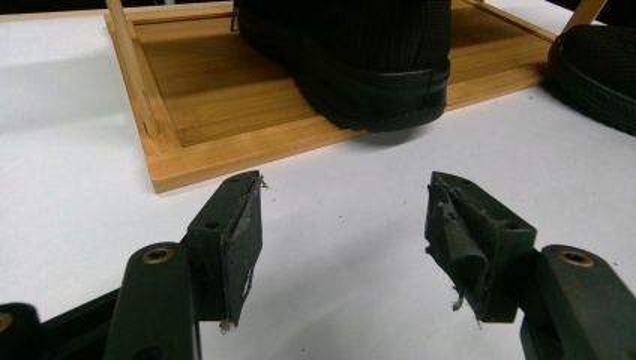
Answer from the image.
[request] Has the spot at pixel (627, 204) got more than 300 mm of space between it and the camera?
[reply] no
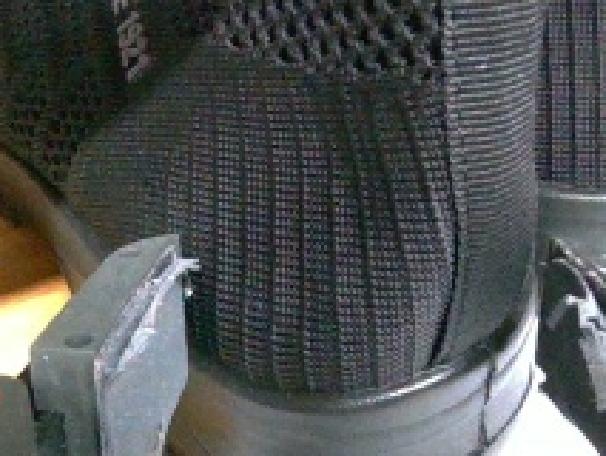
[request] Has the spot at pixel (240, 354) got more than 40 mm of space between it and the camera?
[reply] yes
